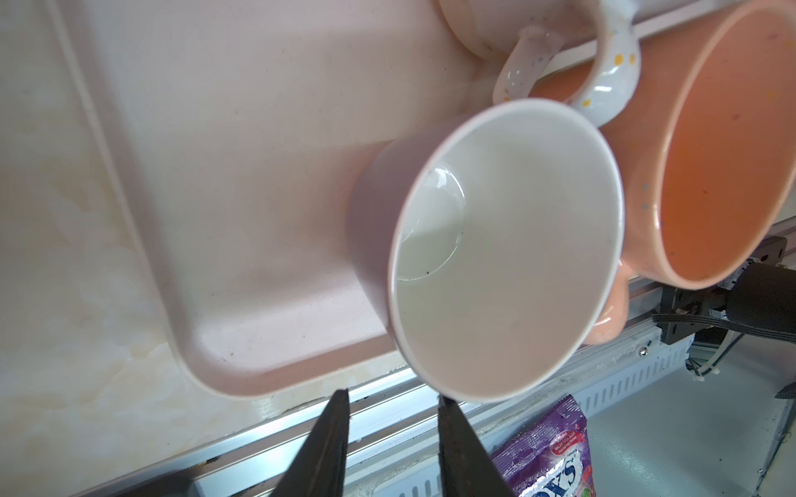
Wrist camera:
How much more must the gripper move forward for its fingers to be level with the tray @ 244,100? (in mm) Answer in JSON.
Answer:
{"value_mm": 75}
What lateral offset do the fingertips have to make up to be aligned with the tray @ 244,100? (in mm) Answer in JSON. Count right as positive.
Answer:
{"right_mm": -63}
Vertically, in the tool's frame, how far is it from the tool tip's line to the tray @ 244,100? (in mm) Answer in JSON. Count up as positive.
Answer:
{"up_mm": 85}
